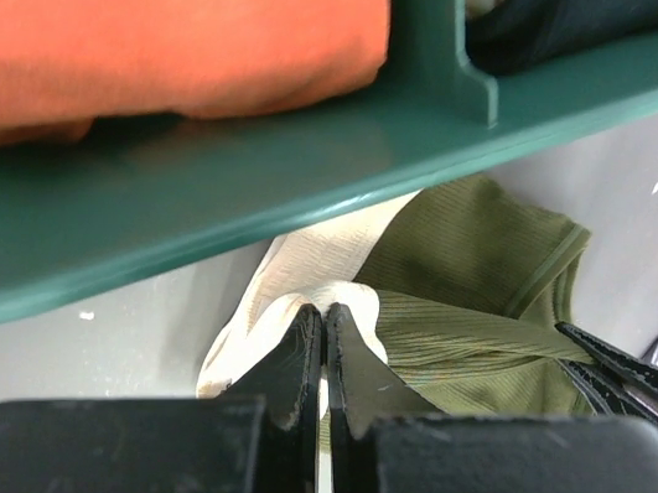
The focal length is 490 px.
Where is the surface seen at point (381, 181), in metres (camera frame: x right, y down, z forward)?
(0.008, -0.010, 0.078)

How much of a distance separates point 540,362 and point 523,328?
3.1 cm

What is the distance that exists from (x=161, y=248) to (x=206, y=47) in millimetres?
34

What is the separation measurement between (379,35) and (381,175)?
0.029 m

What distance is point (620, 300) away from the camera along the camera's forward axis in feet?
0.950

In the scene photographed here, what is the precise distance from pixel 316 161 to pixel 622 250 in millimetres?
250

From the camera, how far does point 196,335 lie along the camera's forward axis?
0.188m

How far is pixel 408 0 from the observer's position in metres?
0.096

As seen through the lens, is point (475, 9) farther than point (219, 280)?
No

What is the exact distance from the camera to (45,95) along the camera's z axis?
73 mm

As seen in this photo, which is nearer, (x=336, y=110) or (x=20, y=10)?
(x=20, y=10)

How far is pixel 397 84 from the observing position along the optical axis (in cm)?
10.5

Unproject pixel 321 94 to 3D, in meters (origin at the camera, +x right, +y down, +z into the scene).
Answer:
(-0.001, -0.030, 0.095)

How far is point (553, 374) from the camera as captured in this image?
0.224 metres

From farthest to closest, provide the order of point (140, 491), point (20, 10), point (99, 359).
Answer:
point (99, 359) → point (20, 10) → point (140, 491)

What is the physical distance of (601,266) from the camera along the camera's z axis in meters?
0.268

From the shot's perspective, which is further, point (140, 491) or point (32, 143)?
point (32, 143)

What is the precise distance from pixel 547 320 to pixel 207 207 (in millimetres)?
198

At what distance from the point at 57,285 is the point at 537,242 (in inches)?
7.62

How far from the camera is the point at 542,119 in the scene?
0.293 ft

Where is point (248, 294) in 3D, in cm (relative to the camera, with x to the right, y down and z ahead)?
(-3.1, 1.8, 18.4)

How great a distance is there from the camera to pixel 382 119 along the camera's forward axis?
0.312ft

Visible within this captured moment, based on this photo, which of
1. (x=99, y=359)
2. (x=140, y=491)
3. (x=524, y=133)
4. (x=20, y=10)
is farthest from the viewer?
(x=99, y=359)
